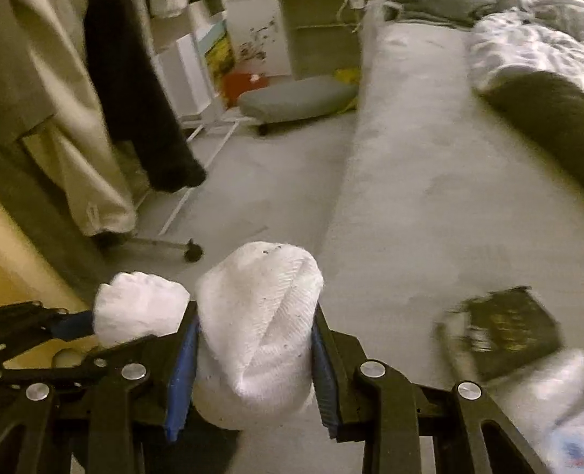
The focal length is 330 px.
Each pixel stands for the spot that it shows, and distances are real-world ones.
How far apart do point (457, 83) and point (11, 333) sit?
62.9 centimetres

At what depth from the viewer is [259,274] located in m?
0.11

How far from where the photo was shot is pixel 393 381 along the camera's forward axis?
0.07 meters

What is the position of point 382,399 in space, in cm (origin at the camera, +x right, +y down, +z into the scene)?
(2.2, 3.7, 6.8)

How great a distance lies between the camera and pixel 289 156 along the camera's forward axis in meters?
1.14

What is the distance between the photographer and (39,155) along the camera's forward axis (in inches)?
17.94

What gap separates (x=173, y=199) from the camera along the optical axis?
3.341ft

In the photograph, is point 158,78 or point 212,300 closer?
point 212,300

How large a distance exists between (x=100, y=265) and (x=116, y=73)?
509mm

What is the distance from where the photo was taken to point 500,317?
0.17 m

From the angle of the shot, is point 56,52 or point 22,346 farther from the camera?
point 56,52

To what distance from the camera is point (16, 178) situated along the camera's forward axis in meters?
0.48

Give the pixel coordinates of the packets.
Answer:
[577, 391]

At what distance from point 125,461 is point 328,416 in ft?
0.16

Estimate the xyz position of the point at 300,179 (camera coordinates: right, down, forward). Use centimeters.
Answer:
(2.9, -17.9, 103.6)

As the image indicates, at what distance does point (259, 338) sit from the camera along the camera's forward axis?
9.8 cm

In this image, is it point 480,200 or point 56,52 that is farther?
point 56,52

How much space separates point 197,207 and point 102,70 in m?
0.60
